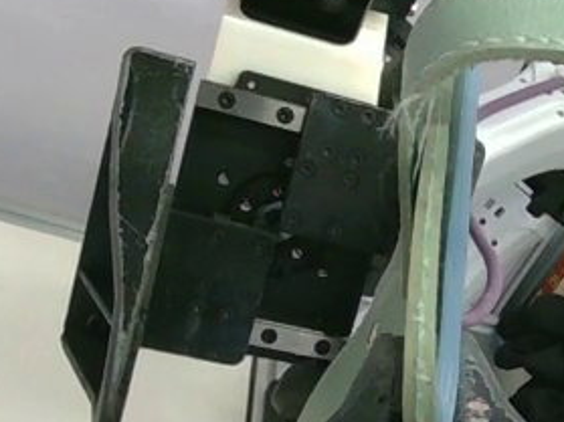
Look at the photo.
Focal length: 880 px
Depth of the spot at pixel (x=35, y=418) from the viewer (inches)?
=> 28.9 inches
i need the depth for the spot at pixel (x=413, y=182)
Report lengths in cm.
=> 11.8 centimetres
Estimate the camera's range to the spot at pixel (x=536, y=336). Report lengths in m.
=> 0.945 metres
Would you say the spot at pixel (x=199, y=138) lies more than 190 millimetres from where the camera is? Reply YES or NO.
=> YES
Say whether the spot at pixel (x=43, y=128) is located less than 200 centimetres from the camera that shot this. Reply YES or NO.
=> YES
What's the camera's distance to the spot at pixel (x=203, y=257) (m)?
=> 0.306 metres
